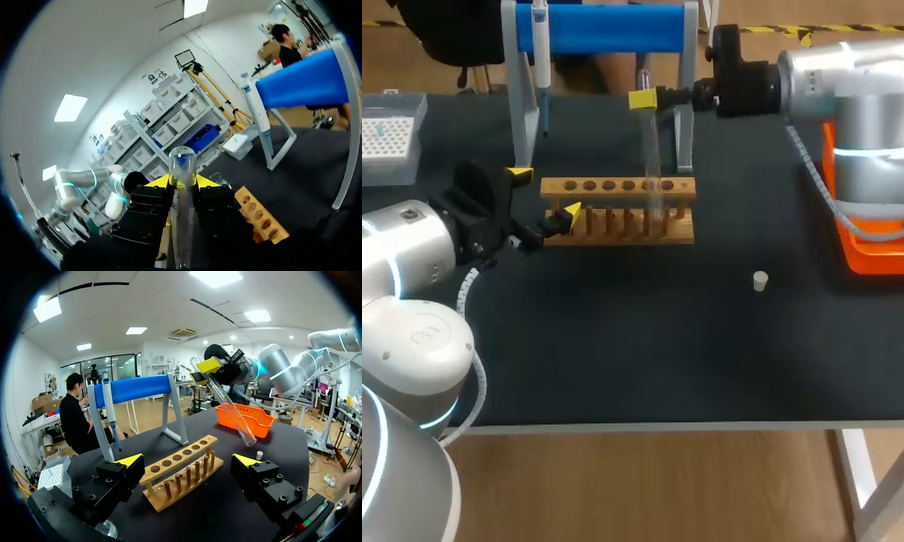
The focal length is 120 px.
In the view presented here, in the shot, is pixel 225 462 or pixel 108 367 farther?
pixel 108 367

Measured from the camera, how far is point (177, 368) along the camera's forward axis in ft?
9.446

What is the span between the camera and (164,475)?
0.306 meters

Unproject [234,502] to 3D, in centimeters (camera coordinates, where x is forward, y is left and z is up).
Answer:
(20.6, -11.0, -21.0)

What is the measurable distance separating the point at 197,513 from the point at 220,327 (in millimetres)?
4395

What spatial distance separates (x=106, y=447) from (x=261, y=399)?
3372mm

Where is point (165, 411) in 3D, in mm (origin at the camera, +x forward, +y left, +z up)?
(514, 91, 3)

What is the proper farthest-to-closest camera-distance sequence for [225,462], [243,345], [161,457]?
[243,345]
[161,457]
[225,462]

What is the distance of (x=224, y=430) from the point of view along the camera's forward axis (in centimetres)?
55.3

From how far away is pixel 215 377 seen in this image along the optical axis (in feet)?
0.890

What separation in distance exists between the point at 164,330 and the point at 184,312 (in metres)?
1.368

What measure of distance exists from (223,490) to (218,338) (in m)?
5.192

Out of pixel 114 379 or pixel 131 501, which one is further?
pixel 114 379

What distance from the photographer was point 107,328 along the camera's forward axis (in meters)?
2.178

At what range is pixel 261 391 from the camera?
278.5 cm

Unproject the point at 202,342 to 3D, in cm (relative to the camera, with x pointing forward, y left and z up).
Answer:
(500.9, -74.1, 331.8)

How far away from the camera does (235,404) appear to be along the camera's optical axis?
0.653 m

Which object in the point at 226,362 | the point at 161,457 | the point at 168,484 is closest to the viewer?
the point at 168,484

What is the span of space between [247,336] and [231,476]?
16.301 feet

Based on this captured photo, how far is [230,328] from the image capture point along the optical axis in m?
3.161

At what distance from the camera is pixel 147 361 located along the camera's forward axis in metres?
4.354

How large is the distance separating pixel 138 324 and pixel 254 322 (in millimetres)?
3325
